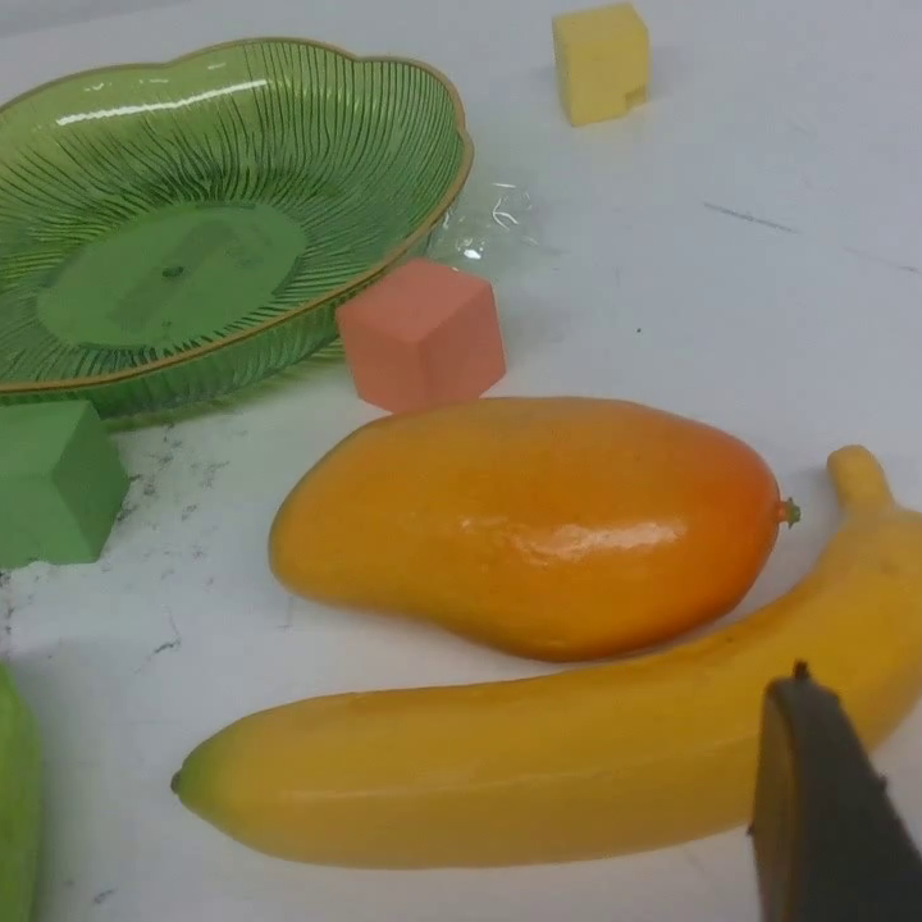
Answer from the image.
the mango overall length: 11 cm
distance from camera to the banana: 23 cm
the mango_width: 6 cm
